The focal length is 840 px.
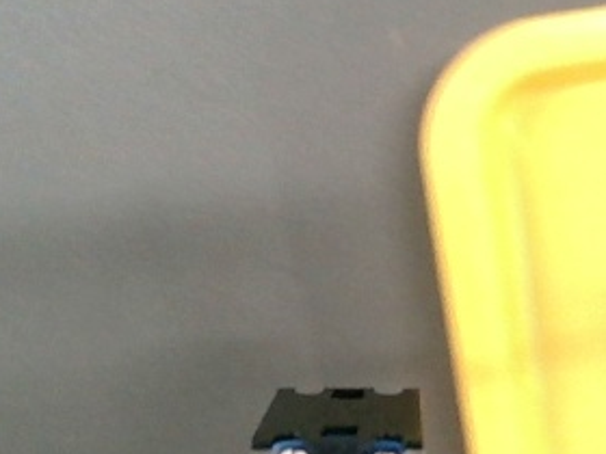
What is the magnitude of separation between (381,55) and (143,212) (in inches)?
4.00

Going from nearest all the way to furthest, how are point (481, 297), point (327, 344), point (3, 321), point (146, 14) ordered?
point (481, 297) → point (146, 14) → point (327, 344) → point (3, 321)

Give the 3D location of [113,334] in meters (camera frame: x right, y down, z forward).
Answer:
(-0.070, 0.040, 0.321)

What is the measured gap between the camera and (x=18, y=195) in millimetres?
312

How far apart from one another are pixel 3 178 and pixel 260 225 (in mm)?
95

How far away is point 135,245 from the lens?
0.309m

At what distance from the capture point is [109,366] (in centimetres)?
32.5

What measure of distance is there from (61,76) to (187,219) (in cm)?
6.5

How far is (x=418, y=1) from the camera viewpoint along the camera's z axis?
0.268 m

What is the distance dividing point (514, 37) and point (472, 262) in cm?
6.9

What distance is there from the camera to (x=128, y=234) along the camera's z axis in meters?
0.309

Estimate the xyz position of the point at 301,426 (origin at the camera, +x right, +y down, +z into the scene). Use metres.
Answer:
(0.000, 0.036, 0.150)

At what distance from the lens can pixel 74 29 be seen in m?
0.292

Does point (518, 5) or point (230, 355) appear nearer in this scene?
point (518, 5)

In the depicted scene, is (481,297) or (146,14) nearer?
(481,297)

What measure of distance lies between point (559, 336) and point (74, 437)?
192mm

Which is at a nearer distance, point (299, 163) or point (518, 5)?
point (518, 5)

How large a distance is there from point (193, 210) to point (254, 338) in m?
0.052

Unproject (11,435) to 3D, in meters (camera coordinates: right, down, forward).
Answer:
(-0.115, 0.083, 0.341)

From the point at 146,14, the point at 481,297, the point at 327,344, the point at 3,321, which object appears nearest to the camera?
the point at 481,297

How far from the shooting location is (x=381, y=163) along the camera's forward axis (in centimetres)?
28.4

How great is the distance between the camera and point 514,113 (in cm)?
26.7

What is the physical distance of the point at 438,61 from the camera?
27.2cm
